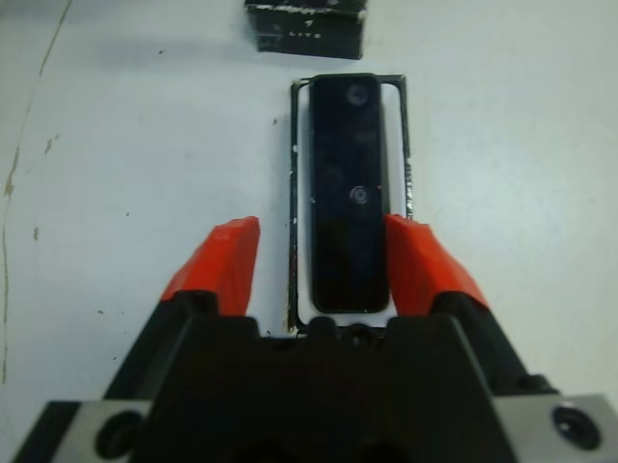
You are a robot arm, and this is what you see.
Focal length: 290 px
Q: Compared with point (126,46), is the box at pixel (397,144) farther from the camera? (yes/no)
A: no
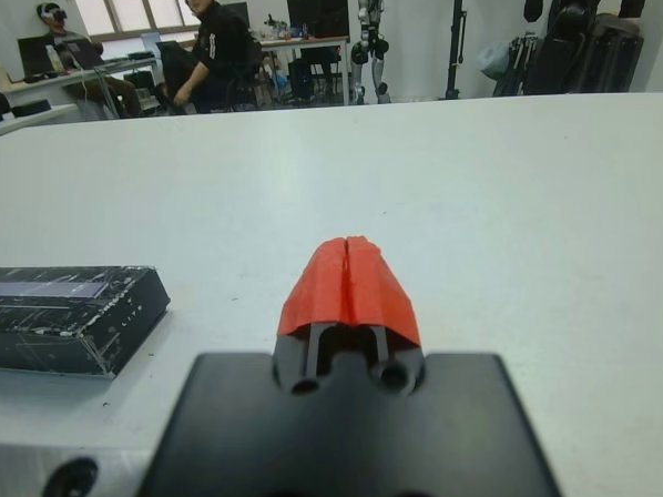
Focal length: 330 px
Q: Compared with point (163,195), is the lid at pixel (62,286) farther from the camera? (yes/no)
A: no
